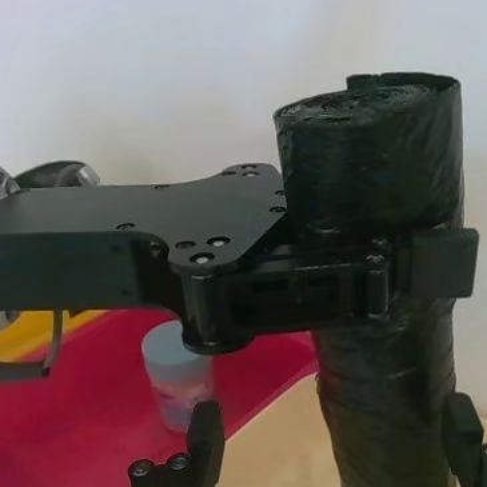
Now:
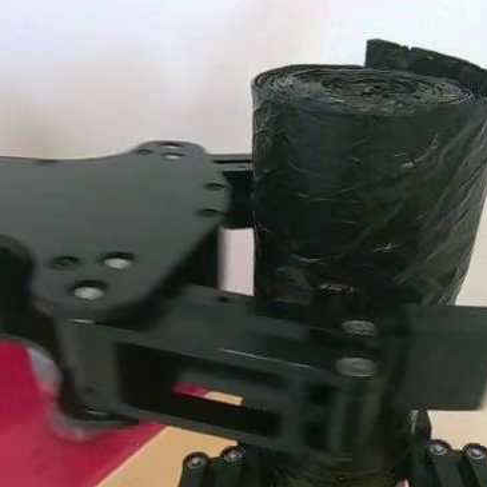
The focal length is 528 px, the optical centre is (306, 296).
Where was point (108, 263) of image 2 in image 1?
[212, 243]
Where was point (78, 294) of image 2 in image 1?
[196, 261]
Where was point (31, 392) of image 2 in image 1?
[142, 393]
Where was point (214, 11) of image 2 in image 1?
[278, 53]
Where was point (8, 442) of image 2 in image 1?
[126, 434]
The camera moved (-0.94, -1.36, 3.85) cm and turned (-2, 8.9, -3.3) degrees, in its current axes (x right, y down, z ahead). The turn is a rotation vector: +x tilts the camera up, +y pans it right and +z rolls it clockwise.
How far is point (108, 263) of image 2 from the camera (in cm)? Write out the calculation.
Match in image 1: (212, 243)
Lens distortion: small
With the camera's turn undone = (212, 243) rotated by (2, -8.9, 3.3) degrees = (128, 214)
Disparity in y = 214 − 263 = -49 px
Pixels from centre = 214 − 296 = -82 px
Depth = (focal length × move down − pixels from centre × move ahead) ÷ disparity = (528 × (-1.36) − (-82) × 3.85) ÷ (-49) = (-718.08 − (-315.7)) ÷ (-49) = -402.38 ÷ (-49) = 8.2 cm
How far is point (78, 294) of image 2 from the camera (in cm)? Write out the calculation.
Match in image 1: (196, 261)
Lens distortion: small
With the camera's turn undone = (196, 261) rotated by (2, -8.9, 3.3) degrees = (109, 231)
Disparity in y = 231 − 294 = -63 px
Pixels from centre = 231 − 296 = -65 px
Depth = (focal length × move down − pixels from centre × move ahead) ÷ disparity = (528 × (-1.36) − (-65) × 3.85) ÷ (-63) = (-718.08 − (-250.25)) ÷ (-63) = -467.83 ÷ (-63) = 7.4 cm
